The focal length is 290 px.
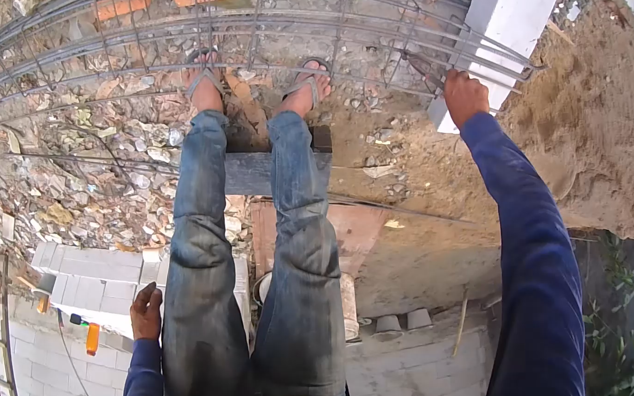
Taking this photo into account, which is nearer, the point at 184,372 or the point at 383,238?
the point at 184,372

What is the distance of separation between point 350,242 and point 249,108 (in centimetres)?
79.7

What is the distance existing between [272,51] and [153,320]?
27.59 inches

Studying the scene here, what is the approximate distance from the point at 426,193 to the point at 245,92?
839mm

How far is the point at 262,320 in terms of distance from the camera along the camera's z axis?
532 mm

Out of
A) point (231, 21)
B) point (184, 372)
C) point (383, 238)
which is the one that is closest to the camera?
point (184, 372)

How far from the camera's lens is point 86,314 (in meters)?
1.003

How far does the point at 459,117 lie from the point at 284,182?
40.8cm

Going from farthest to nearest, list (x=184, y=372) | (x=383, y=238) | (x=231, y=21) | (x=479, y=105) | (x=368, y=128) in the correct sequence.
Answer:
(x=383, y=238)
(x=368, y=128)
(x=231, y=21)
(x=479, y=105)
(x=184, y=372)

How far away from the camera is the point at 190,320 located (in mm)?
433

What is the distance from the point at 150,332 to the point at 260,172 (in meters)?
0.569

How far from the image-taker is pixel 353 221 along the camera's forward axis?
122.4 cm

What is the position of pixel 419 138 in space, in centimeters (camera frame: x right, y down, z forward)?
(37.6, -21.7, 97.4)

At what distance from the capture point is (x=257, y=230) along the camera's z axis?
1249 mm

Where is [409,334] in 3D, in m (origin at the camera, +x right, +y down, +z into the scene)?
(0.821, 1.158, 2.160)

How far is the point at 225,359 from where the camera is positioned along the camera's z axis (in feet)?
1.425

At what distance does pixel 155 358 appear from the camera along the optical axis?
15.74 inches

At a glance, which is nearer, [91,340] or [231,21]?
[231,21]

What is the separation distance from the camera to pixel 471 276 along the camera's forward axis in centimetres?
172.1

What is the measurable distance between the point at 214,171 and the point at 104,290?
3.529ft

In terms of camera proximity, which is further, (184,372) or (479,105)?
(479,105)

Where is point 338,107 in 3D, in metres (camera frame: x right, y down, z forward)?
(0.070, -0.275, 0.837)

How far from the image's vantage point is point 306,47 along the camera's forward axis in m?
0.678
